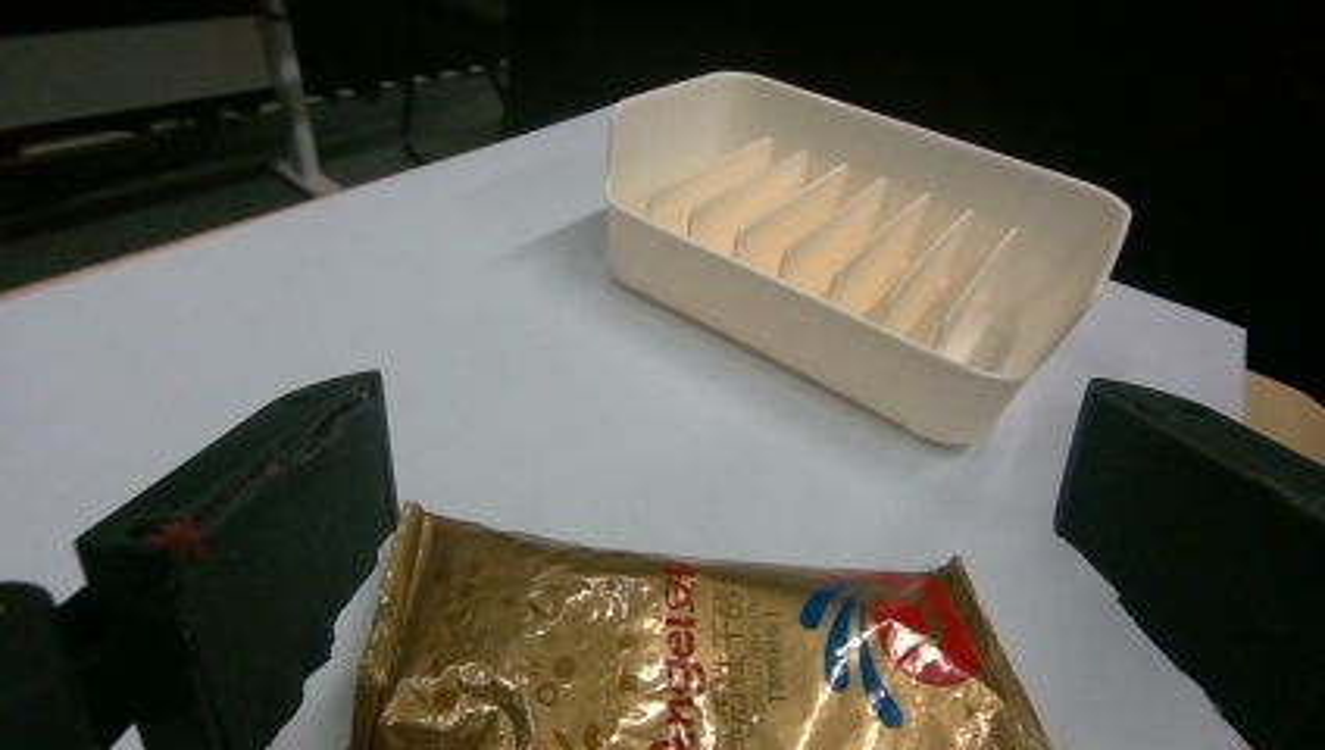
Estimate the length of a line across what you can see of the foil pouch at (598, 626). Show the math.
Physical span ≈ 18.6 cm
Edge pixels: (373, 626), (989, 626)
Span in the image = 989 - 373 = 616 px
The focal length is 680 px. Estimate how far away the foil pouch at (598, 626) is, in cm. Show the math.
Distance = focal length * physical span / span in the image = 680 * 18.6 / 616 = 20.5 cm
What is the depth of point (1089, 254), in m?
0.320
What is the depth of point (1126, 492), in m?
0.077
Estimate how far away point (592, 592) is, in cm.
19.9
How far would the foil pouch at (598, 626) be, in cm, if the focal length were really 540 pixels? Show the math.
Distance = focal length * physical span / span in the image = 540 * 18.6 / 616 = 16.3 cm
